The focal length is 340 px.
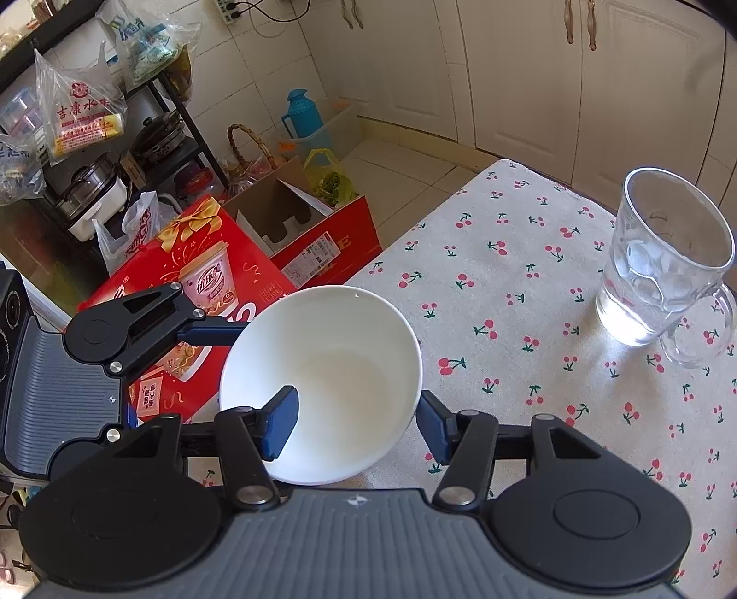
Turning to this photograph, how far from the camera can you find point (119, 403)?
135 mm

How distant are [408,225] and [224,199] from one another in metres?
0.642

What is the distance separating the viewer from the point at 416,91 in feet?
3.454

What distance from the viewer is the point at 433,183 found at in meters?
1.173

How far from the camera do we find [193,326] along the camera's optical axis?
7.27 inches

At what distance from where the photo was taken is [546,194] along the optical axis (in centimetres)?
26.5

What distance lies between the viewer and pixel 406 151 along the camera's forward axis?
4.353 feet

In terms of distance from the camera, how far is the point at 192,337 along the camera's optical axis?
185 millimetres

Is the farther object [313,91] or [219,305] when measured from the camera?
[313,91]

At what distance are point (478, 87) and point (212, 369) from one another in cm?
106.9

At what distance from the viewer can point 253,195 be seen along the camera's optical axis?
0.804 meters

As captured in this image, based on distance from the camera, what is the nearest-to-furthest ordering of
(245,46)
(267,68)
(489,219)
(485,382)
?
(485,382), (489,219), (245,46), (267,68)

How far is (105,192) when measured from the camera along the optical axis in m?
0.795

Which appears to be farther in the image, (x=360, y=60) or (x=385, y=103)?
(x=385, y=103)

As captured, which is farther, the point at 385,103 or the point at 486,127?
the point at 385,103

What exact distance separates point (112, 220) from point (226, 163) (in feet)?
1.939

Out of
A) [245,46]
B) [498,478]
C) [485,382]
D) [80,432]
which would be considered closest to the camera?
[80,432]

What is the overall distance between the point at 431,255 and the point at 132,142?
1.310 meters

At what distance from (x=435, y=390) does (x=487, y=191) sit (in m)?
0.192

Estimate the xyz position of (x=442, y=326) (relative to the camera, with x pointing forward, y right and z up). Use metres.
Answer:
(0.225, 0.058, -0.007)

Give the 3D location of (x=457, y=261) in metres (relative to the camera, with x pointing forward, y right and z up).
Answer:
(0.252, 0.076, 0.042)

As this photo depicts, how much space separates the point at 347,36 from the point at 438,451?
58.23 inches

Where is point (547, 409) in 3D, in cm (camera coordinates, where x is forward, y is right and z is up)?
(17.7, 11.4, -5.5)
